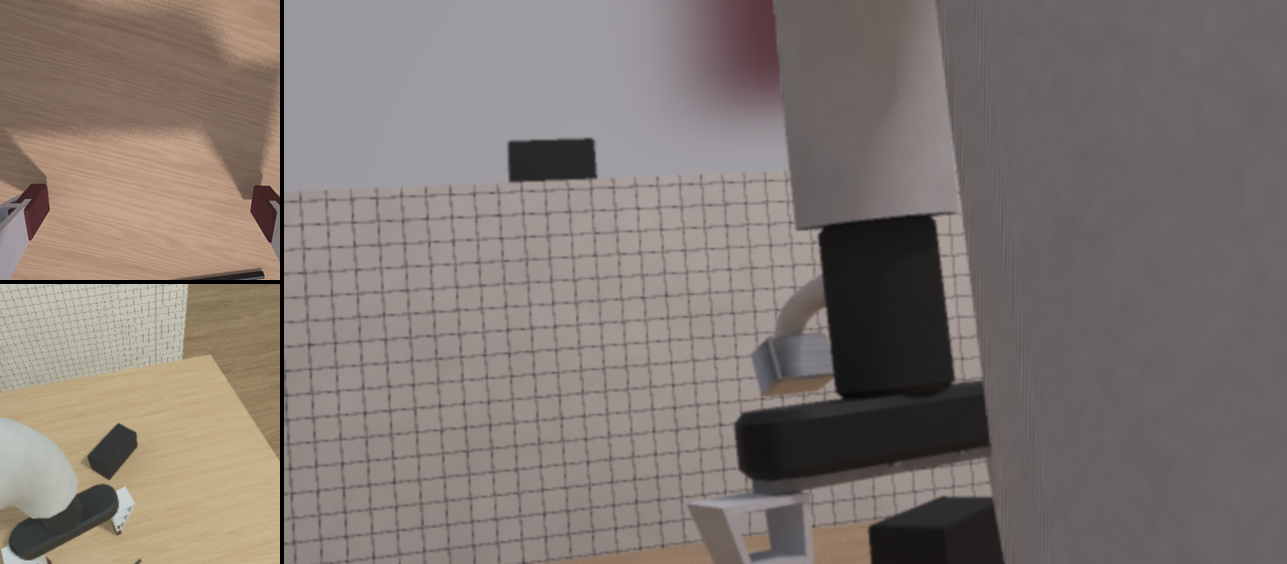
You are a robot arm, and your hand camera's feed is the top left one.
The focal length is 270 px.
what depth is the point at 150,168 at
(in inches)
5.7in.
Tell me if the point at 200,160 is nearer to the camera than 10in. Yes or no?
Yes.
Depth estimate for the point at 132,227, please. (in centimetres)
15.9cm.
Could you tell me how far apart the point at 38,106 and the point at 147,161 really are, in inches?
2.4in.
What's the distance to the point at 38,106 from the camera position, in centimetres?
13.4cm.
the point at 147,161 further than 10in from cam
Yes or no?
No.
